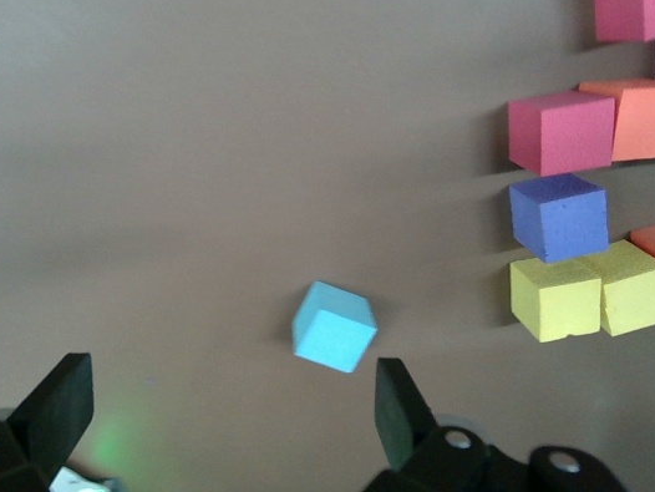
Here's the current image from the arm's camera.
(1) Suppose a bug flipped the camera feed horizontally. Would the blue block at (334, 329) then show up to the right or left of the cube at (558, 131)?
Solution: Right
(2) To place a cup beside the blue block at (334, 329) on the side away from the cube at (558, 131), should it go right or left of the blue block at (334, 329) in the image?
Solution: Left
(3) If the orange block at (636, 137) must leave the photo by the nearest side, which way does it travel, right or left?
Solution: Right
